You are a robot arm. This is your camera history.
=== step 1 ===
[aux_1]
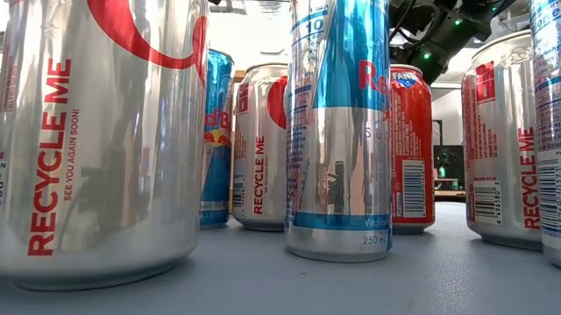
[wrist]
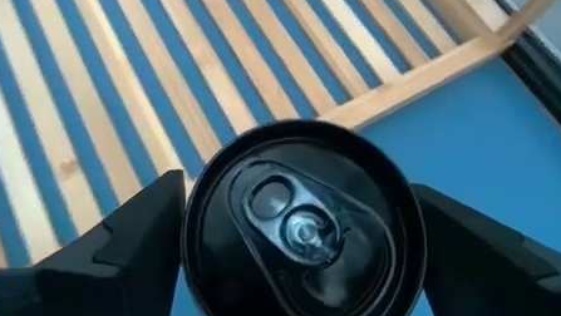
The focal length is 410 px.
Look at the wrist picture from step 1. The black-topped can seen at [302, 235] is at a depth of 9.4 centimetres.
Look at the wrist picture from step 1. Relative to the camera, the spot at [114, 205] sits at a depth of 23.5 centimetres.
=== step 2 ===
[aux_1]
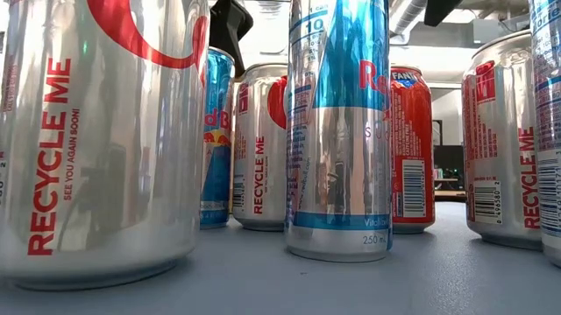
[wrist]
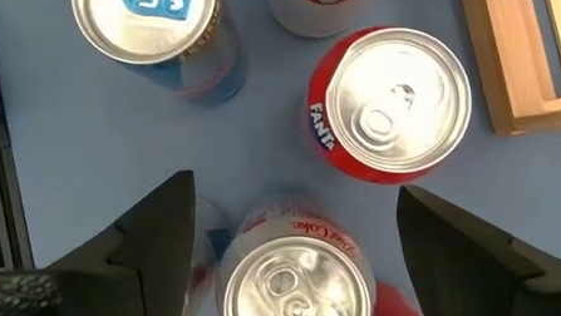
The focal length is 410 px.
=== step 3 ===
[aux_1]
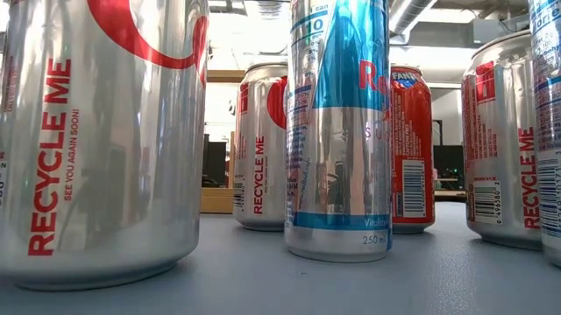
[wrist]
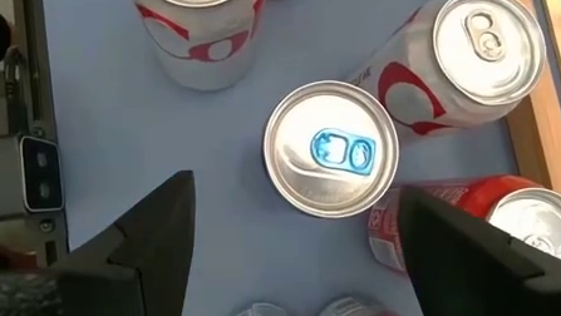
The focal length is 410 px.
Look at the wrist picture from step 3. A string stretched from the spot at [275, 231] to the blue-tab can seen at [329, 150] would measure 13.8 centimetres.
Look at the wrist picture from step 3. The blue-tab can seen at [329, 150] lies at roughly 15.3 centimetres from the camera.
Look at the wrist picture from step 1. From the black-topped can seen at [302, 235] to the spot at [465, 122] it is 22.8 centimetres.
